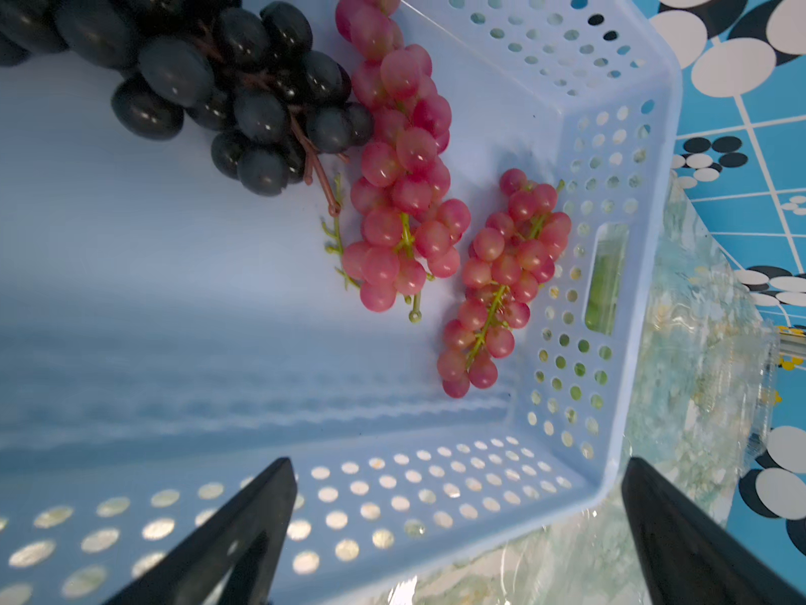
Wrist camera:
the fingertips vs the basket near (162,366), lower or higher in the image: lower
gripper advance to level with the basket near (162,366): 0.054 meters
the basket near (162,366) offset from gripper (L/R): left 0.126 meters
